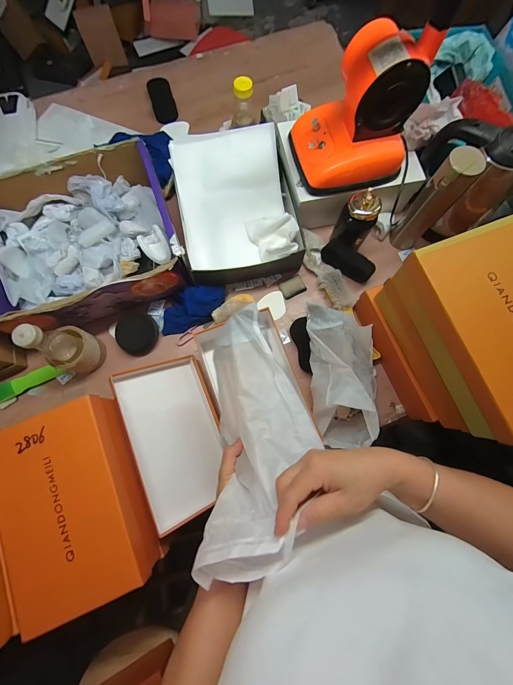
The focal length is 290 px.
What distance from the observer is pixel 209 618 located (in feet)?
1.06

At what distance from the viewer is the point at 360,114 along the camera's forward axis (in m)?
0.51

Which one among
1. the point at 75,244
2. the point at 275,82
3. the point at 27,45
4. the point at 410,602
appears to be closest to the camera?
the point at 410,602

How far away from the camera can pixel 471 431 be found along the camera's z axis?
1.445 ft

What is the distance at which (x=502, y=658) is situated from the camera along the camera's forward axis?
16.7 cm

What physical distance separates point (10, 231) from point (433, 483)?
93.8cm

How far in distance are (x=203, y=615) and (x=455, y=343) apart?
46.4 cm

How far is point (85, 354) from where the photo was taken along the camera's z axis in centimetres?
59.1

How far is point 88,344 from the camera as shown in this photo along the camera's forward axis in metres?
0.59

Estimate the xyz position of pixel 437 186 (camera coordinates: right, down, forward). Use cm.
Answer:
(34.2, -29.4, 54.2)

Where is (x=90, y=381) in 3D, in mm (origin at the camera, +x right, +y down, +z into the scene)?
(-375, 88, 647)

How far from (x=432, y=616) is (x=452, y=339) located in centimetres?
32.3

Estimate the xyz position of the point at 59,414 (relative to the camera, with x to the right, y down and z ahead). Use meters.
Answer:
(-0.316, 0.115, 0.459)

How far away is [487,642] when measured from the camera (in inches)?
6.91

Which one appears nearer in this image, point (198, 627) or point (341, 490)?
point (341, 490)

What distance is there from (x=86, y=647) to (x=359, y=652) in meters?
2.04

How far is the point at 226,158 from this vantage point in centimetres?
66.0

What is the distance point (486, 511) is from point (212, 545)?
279mm

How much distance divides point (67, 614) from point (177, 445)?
26.2cm

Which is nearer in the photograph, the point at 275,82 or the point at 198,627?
the point at 198,627

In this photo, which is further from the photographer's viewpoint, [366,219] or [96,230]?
[96,230]

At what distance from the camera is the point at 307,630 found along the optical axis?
0.21 m

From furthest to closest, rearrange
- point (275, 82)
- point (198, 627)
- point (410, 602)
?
1. point (275, 82)
2. point (198, 627)
3. point (410, 602)
